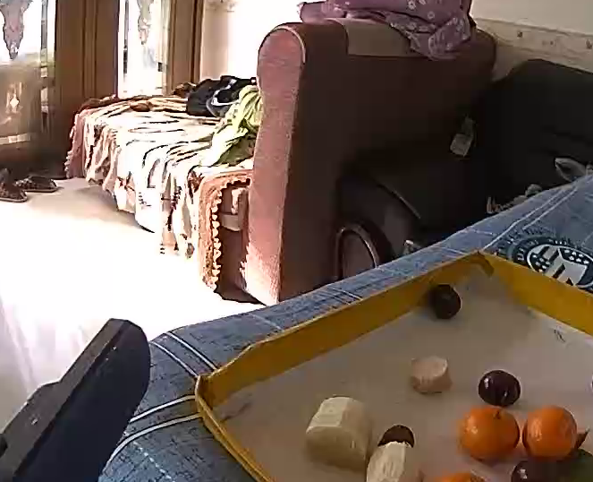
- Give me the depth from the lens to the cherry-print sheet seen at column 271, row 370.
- I'd need a view that shows the cherry-print sheet, and this one doesn't.
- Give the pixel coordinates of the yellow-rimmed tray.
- column 294, row 339
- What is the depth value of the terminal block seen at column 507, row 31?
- There isn't a terminal block in this view.
